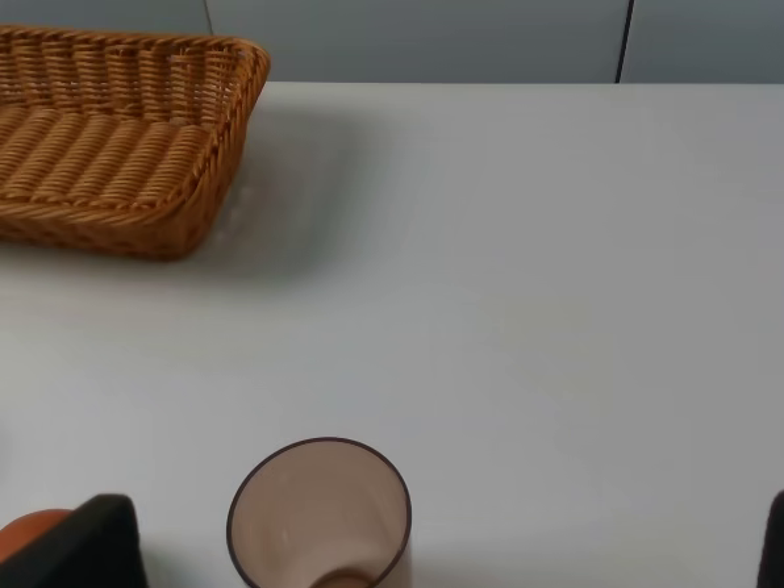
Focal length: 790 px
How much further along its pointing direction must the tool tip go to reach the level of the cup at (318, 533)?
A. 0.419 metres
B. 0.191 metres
B. 0.191 metres
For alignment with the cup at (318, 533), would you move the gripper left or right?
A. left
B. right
A. left
